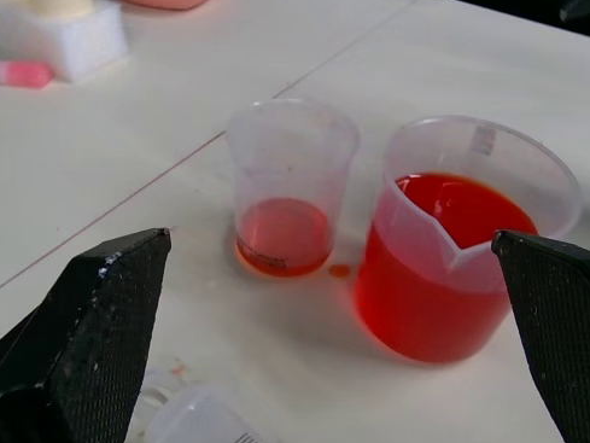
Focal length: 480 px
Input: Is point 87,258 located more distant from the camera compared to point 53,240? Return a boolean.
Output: False
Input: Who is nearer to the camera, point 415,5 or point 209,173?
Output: point 209,173
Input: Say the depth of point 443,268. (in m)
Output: 0.218
